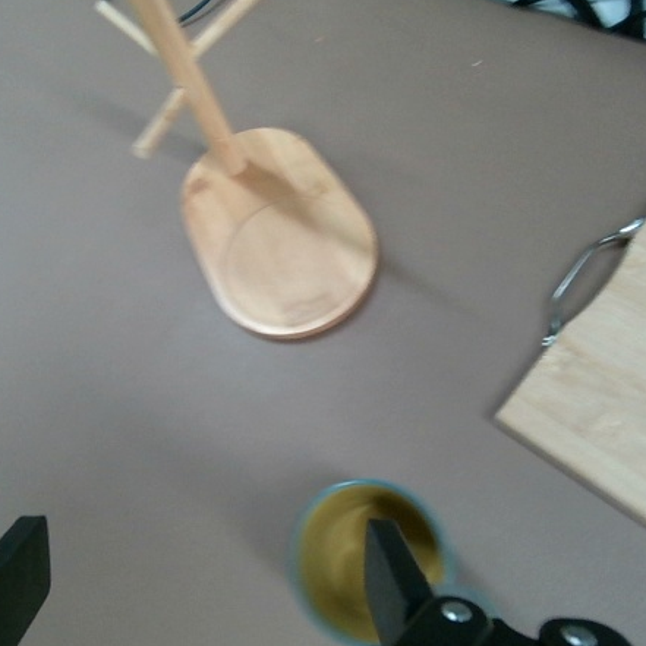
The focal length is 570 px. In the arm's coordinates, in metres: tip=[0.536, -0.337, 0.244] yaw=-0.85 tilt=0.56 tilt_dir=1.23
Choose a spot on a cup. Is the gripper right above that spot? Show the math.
Cup: pixel (327, 545)
Where the gripper would land: (315, 563)
Gap right in the picture ≈ 0.007 m
Gap up in the picture ≈ 0.009 m
Picture right, in the arm's axes = (cos(yaw), sin(yaw)) = (cos(-0.85), sin(-0.85)) = (0.660, -0.751)
Picture up, in the arm's axes = (-sin(yaw), cos(yaw)) = (0.751, 0.660)
Move = gap right × picture right + gap up × picture up = 0.007 × (0.660, -0.751) + 0.009 × (0.751, 0.660) = (0.011, 0.001) m
Goal = tip + move = (0.536, -0.337) + (0.011, 0.001) = (0.547, -0.336) m
Length of the move = √(0.011² + 0.001²) = 0.011 m
Lined up (within 0.02 m)? 0.011 < 0.02, so yes
